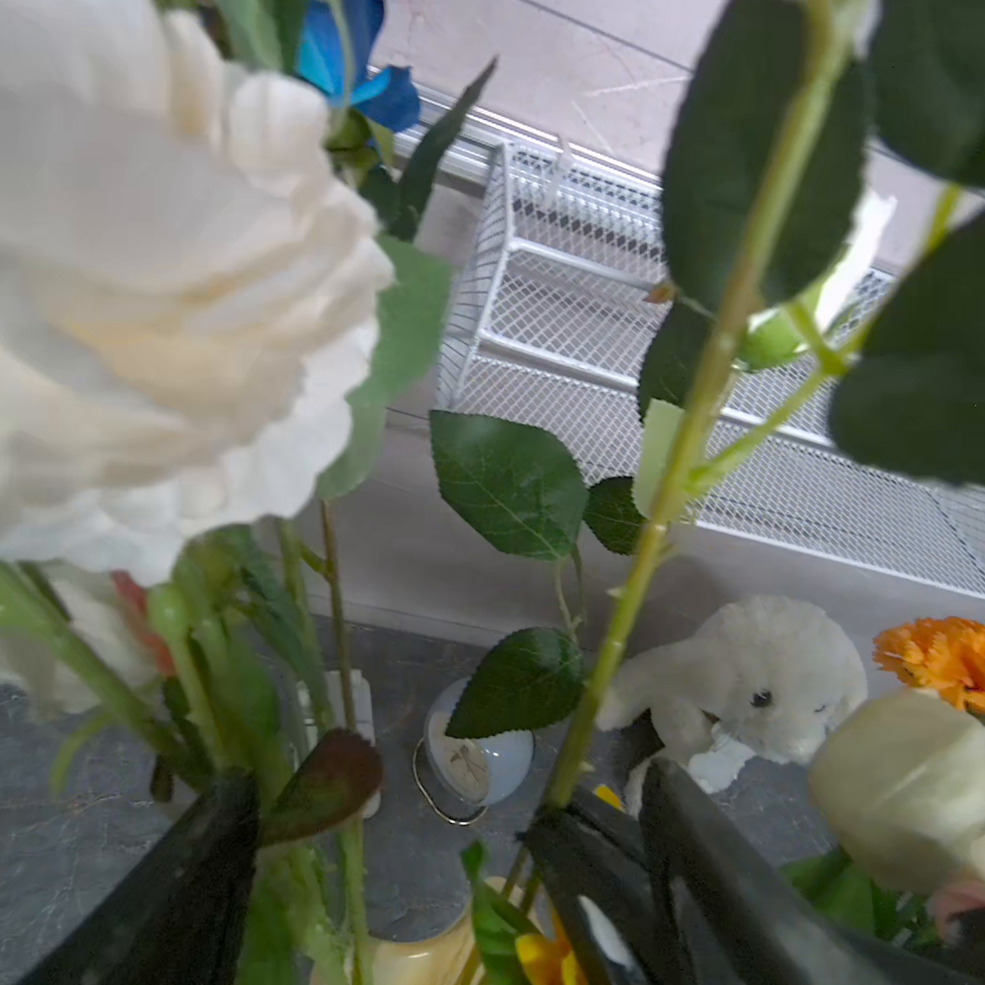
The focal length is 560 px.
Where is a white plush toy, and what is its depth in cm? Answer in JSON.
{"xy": [750, 687], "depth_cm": 41.6}
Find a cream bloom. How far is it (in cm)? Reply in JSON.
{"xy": [913, 771], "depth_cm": 13.5}
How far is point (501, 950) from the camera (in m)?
0.134
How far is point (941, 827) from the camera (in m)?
0.128
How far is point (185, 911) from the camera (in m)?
0.070
